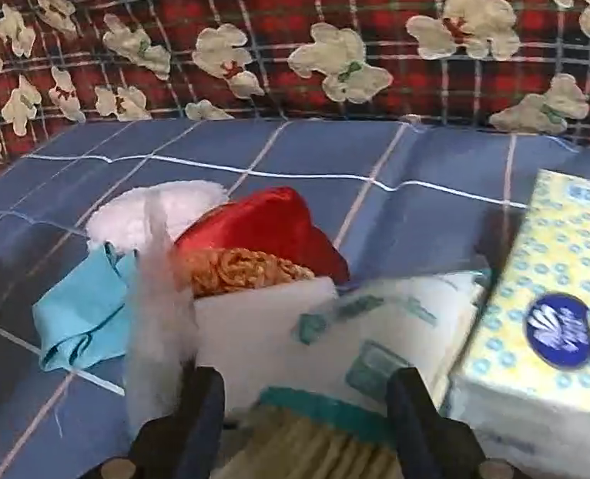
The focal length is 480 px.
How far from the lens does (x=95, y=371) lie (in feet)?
0.657

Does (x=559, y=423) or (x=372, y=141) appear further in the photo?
(x=372, y=141)

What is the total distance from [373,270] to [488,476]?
16.2 centimetres

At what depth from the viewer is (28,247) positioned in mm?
292

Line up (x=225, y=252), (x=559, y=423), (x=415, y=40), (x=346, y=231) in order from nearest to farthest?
(x=559, y=423) < (x=225, y=252) < (x=346, y=231) < (x=415, y=40)

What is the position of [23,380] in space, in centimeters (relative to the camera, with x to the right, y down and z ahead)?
(-13.5, 6.8, 19.9)

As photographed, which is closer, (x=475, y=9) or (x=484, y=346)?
(x=484, y=346)

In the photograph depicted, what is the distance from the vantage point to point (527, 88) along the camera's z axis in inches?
11.85

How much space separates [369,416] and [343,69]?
287 mm

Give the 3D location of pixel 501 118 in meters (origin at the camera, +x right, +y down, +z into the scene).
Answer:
(0.155, -0.092, 0.327)

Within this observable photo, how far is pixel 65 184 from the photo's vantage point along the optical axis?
14.23 inches

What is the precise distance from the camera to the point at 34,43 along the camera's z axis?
451 mm

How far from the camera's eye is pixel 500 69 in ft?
0.981

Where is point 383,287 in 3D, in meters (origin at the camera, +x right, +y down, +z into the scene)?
(0.025, 0.013, 0.130)

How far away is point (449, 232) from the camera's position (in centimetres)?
24.6

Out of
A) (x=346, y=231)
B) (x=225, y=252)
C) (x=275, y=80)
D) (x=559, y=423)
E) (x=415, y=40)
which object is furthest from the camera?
(x=275, y=80)

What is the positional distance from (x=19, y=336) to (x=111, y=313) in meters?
0.074

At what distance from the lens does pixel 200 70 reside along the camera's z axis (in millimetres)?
392

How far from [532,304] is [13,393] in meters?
0.226

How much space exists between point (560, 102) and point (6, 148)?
65.5cm

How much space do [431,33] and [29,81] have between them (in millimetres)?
472

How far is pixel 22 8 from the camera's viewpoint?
419mm

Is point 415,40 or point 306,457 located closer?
point 306,457
